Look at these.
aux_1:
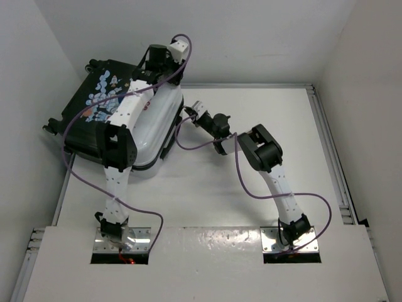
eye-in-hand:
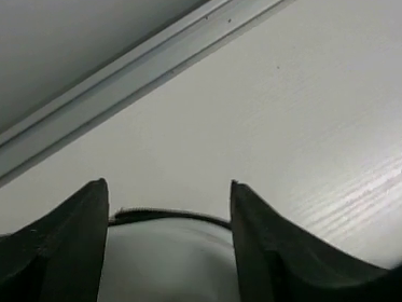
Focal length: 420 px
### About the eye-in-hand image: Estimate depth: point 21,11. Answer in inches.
12.9 in

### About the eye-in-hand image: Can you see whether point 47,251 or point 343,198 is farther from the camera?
point 343,198

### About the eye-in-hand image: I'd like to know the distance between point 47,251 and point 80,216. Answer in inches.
1.0 in

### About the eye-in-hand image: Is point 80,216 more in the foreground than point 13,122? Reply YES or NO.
YES

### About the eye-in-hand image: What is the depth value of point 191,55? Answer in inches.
15.5 in

